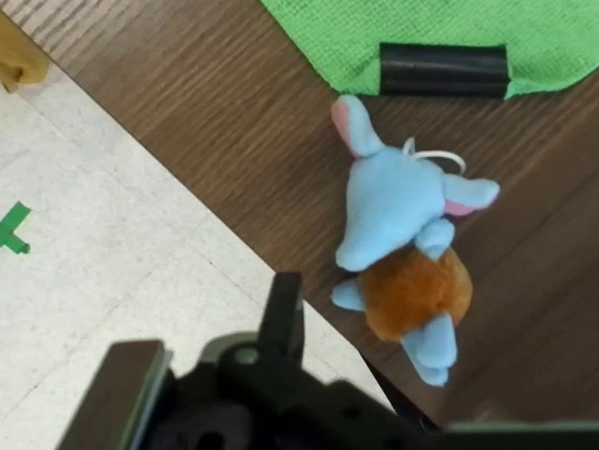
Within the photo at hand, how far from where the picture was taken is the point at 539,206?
10.20 inches

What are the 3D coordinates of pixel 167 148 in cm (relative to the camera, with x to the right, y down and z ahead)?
(-5.4, -3.1, 25.4)

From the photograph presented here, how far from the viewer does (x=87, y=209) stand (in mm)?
992

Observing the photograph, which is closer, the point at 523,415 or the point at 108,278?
the point at 523,415

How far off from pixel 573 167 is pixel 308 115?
0.119m

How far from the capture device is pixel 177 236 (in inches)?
39.50

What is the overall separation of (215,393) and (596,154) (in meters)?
0.210

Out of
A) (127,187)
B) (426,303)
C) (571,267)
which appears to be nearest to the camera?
(426,303)

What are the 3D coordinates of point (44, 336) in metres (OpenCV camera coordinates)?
(-0.418, 0.185, 1.049)

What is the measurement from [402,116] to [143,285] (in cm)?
84.3

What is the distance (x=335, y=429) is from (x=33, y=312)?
3.446ft

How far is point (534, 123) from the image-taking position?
0.817 feet

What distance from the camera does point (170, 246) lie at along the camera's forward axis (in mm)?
1007

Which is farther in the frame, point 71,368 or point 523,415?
point 71,368

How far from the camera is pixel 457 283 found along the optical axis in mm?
227

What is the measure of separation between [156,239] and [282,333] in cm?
90.5

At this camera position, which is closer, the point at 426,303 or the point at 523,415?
the point at 426,303

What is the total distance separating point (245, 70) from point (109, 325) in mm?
879

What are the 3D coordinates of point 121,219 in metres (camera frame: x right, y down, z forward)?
(-0.281, -0.008, 0.996)

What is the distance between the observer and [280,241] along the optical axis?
26.5 centimetres

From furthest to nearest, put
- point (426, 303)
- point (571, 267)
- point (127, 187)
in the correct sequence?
point (127, 187) → point (571, 267) → point (426, 303)

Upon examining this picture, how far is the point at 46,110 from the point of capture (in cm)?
95.0

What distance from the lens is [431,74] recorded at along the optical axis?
0.231 m
